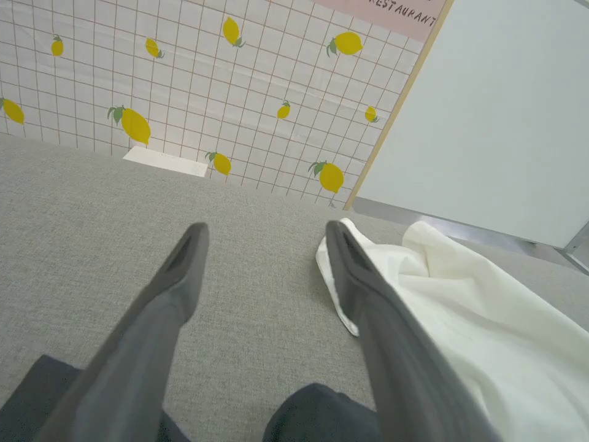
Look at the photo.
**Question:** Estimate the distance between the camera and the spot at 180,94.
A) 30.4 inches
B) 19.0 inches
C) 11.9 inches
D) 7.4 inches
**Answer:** A)

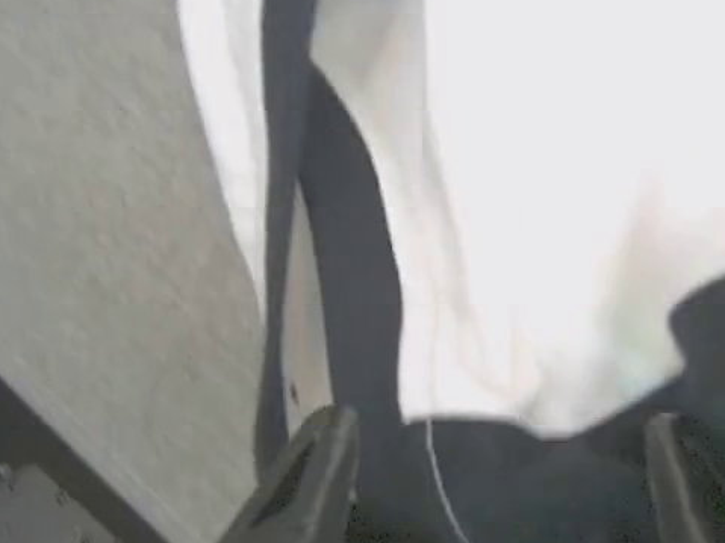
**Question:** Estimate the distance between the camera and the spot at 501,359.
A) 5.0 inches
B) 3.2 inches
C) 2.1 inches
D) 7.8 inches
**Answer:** A)

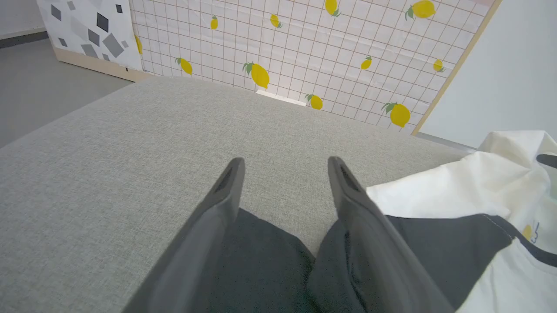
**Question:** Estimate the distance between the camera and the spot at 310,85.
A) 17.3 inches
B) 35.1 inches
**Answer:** B)

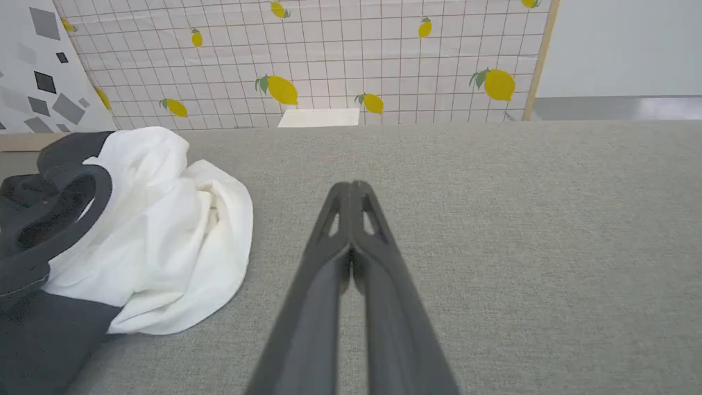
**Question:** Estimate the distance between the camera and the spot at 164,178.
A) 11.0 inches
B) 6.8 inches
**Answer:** A)

